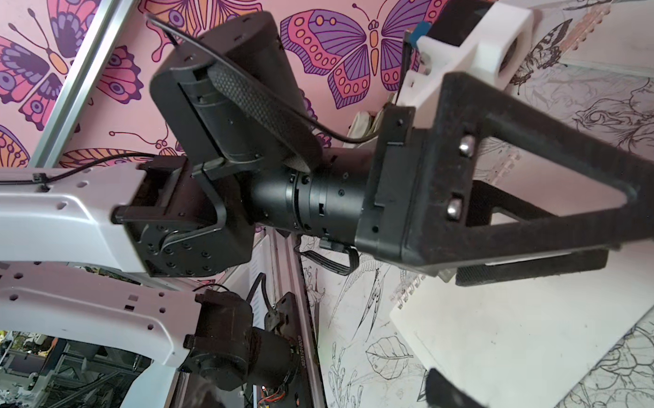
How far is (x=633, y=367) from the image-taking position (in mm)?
194

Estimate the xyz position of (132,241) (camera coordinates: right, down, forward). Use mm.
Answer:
(-120, 22, 193)

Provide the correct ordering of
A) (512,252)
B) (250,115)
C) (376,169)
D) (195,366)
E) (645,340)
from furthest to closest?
(195,366) → (645,340) → (250,115) → (376,169) → (512,252)

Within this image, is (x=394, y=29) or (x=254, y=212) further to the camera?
(x=394, y=29)

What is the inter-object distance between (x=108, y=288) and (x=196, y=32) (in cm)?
36.3

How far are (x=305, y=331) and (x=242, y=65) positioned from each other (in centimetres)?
36.9

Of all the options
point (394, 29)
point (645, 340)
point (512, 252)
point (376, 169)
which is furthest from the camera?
point (394, 29)

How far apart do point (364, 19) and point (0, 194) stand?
0.50 m

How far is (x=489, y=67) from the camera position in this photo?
170 millimetres

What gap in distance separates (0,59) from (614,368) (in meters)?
0.75

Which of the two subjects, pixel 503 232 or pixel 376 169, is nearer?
pixel 503 232

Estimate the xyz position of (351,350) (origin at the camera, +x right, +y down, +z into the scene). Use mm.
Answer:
(28, 160, 363)

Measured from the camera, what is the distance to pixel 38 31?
0.44 m

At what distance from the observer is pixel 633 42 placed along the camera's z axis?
0.28m

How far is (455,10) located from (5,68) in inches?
23.72

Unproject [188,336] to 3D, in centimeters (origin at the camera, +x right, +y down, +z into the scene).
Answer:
(-14.3, 12.7, 31.8)

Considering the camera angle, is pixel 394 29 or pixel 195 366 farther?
pixel 394 29

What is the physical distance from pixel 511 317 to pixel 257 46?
25.9 centimetres

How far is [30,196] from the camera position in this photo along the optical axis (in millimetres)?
184

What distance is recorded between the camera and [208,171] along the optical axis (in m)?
0.18

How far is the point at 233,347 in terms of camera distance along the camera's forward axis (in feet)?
1.14

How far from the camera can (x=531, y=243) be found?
0.10m

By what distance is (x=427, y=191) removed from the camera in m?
0.11
